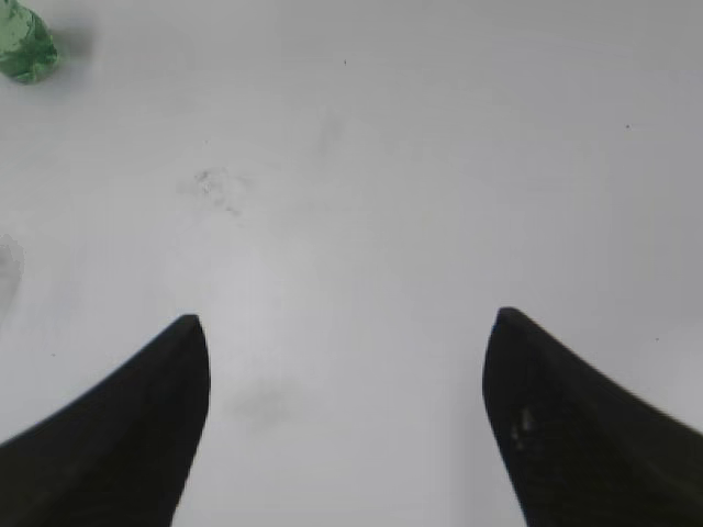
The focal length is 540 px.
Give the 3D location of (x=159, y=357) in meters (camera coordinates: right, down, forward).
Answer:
(-0.034, 0.020, 0.095)

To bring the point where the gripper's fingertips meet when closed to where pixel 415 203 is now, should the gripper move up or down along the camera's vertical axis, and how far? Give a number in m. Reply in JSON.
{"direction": "up", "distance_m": 0.058}

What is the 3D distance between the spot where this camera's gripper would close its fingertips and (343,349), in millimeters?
304

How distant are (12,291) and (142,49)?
0.238 metres

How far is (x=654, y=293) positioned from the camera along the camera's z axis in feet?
1.369

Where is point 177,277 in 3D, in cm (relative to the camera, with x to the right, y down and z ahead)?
(-14.4, 2.8, 44.2)

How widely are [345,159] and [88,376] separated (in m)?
0.269

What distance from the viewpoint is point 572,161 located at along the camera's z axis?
44.6cm

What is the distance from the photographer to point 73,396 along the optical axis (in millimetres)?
423

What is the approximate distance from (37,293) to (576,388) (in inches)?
18.26

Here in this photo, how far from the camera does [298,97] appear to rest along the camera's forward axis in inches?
18.66

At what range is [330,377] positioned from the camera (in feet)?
1.363

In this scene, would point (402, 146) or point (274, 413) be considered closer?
point (274, 413)

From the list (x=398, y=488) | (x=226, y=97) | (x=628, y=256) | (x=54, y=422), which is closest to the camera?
(x=54, y=422)

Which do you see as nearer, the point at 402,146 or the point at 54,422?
the point at 54,422

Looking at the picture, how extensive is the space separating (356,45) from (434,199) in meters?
0.158

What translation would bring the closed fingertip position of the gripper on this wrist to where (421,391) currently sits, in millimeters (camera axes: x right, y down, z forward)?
(52, 87, 288)

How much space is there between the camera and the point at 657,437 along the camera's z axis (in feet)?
0.243

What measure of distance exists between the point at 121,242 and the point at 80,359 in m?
0.098

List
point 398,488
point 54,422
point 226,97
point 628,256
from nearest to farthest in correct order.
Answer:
1. point 54,422
2. point 398,488
3. point 628,256
4. point 226,97

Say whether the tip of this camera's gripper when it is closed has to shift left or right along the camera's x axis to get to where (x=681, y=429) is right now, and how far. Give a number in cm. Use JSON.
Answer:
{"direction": "right", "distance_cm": 4.8}

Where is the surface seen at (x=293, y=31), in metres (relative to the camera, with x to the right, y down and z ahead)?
(-0.054, -0.192, 0.489)

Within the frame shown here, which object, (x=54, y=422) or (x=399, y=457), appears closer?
(x=54, y=422)

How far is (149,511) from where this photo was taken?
8.7cm

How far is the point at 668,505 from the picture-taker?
0.199ft

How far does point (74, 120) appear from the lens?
1.583ft

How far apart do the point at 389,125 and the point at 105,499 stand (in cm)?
42.0
